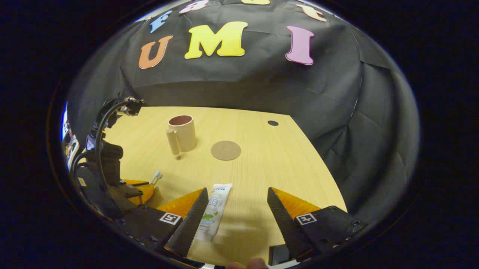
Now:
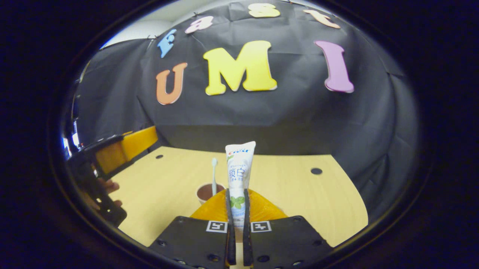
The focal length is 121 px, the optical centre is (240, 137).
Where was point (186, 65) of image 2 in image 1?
[171, 37]
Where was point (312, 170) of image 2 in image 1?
[269, 121]
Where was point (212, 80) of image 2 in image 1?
[192, 48]
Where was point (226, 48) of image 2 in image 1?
[210, 25]
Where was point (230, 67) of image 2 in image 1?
[209, 38]
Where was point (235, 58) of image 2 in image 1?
[215, 32]
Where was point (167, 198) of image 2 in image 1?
[144, 140]
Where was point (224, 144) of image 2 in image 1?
[194, 98]
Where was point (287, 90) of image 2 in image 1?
[252, 57]
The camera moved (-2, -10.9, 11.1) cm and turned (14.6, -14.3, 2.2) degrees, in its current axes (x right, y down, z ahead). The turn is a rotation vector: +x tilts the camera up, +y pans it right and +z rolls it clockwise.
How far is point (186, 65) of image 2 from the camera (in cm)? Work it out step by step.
Same point in image 1: (171, 37)
Lens distortion: too large to triangulate
Depth by eye: about 53.0 cm
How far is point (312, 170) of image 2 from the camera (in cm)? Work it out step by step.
Same point in image 1: (269, 121)
Lens distortion: too large to triangulate
Depth by eye: about 41.4 cm
